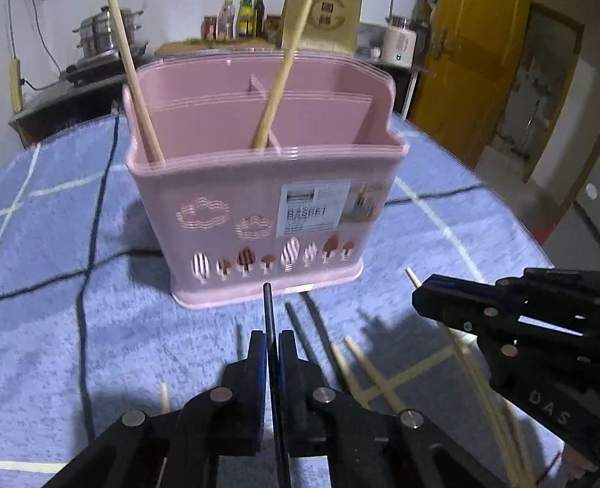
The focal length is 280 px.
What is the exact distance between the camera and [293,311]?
0.188 metres

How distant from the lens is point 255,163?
0.390ft

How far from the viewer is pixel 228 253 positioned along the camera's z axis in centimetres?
15.9

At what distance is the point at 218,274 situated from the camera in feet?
0.560

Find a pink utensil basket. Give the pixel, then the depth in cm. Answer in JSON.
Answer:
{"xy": [259, 220], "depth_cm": 14.7}

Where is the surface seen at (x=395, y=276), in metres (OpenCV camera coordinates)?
(0.077, 0.026, 0.219)

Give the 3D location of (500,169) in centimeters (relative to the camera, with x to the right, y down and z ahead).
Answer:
(201.4, -77.1, 223.7)

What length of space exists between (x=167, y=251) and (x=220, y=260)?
3.2 centimetres

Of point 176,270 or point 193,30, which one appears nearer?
point 176,270

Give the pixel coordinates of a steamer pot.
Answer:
[107,31]

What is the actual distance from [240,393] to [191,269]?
9.9 cm

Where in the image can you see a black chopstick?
(269, 312)

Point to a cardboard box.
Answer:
[324, 17]

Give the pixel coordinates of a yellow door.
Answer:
[471,35]

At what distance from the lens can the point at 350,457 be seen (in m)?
0.052

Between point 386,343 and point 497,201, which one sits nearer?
point 386,343

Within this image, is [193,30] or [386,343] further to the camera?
[193,30]

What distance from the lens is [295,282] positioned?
0.197m

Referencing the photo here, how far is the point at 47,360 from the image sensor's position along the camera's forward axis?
0.409 ft

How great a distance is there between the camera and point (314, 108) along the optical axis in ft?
0.507

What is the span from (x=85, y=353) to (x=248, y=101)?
18.9 cm

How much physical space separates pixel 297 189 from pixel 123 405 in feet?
0.526
